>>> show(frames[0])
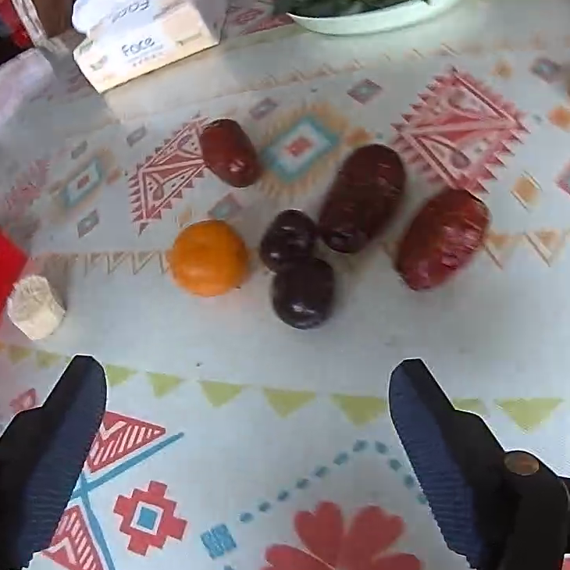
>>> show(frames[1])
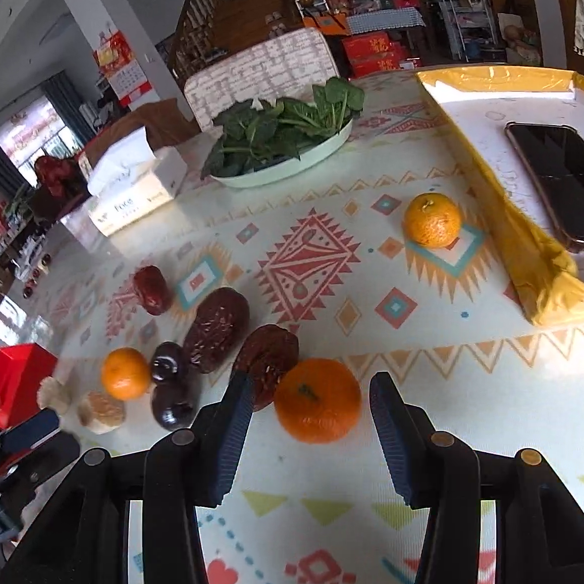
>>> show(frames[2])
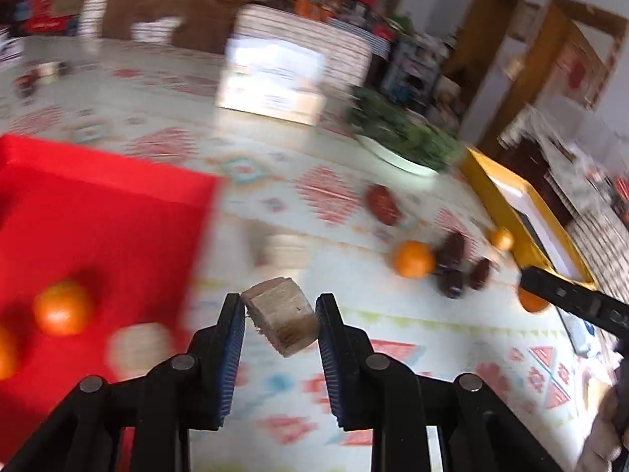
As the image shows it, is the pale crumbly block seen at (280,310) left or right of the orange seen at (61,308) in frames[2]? right
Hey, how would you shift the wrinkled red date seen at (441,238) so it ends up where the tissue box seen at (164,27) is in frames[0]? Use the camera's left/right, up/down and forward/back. 0.146 metres to the left, 0.188 metres up and 0.229 metres forward
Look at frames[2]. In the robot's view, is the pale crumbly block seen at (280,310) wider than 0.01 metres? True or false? true
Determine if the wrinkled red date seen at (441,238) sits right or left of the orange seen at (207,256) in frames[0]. right
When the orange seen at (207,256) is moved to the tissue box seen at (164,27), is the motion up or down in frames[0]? up
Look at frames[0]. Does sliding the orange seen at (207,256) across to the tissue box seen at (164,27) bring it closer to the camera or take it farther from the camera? farther
